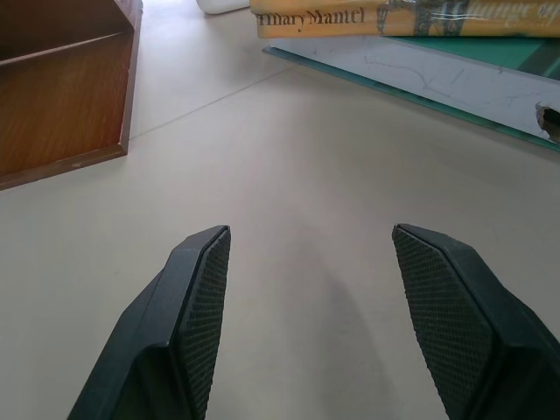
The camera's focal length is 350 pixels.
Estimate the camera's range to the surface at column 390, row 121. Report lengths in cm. 19.0
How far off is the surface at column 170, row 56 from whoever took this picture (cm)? 29.3
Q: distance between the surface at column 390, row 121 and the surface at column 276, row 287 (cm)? 11.8
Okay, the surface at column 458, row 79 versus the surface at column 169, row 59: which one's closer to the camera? surface at column 458, row 79
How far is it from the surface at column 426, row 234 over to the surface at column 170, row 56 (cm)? 28.1
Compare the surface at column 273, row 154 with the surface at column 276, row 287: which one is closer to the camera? surface at column 276, row 287
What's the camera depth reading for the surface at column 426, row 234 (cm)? 8.9
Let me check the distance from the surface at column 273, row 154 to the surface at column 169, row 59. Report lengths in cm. 16.9
